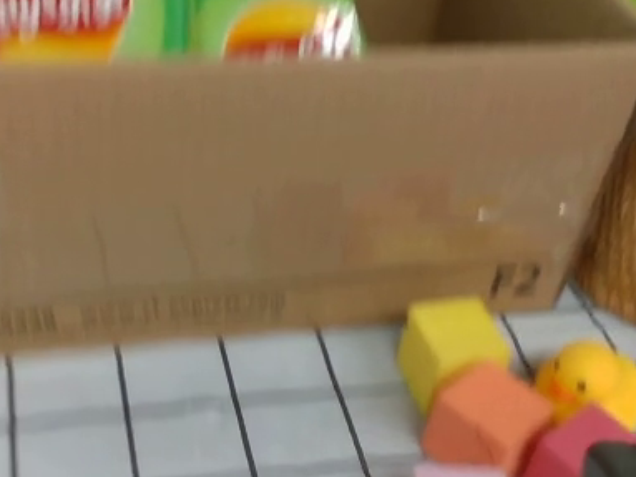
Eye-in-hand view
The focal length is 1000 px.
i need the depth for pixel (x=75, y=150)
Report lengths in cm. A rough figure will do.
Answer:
39 cm
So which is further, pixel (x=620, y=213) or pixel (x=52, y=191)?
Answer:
Pixel (x=620, y=213)
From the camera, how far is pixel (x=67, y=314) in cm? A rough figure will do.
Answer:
45 cm
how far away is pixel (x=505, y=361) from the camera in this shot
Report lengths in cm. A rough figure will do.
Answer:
46 cm
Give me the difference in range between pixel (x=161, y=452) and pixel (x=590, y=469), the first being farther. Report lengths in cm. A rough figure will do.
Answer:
32 cm
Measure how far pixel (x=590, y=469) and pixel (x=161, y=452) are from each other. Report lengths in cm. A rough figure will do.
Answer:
34 cm
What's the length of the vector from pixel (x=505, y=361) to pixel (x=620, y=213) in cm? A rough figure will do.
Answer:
11 cm
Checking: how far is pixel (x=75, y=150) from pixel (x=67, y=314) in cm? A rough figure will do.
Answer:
10 cm
